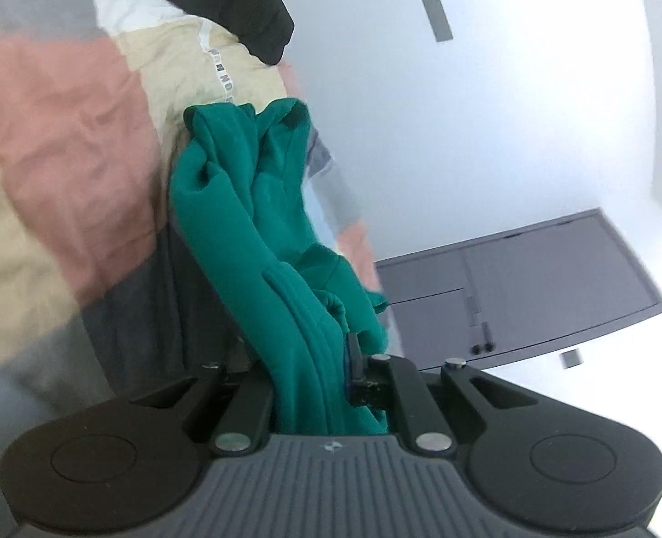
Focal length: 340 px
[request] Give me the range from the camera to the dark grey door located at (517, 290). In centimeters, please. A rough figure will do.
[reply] 169
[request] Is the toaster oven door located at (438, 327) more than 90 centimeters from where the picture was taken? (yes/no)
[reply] Not in frame.
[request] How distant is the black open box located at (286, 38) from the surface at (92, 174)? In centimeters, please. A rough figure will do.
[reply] Can't see any black open box.
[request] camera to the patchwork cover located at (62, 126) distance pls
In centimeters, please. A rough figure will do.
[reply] 19
